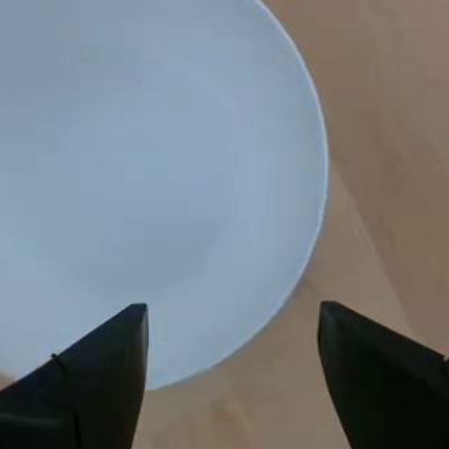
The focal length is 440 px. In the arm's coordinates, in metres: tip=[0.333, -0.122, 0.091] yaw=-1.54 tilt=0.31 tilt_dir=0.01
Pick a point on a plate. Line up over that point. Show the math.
Plate: at (96, 137)
Where the gripper would land: (215, 283)
Offset right in the image ≈ -0.053 m
Offset up in the image ≈ 0.062 m
Image right, in the arm's axes = (cos(yaw), sin(yaw)) = (cos(-1.54), sin(-1.54)) = (0.031, -1.000)
Image up, in the arm's axes = (-sin(yaw), cos(yaw)) = (1.000, 0.031)
Move = offset right × image right + offset up × image up = -0.053 × (0.031, -1.000) + 0.062 × (1.000, 0.031) = (0.060, 0.055) m
Target = tip + move = (0.333, -0.122) + (0.060, 0.055) = (0.393, -0.067) m
Length of the move = √(0.060² + 0.055²) = 0.081 m
Lined up to begin with (within 0.02 m)? 0.081 ≥ 0.02, so no
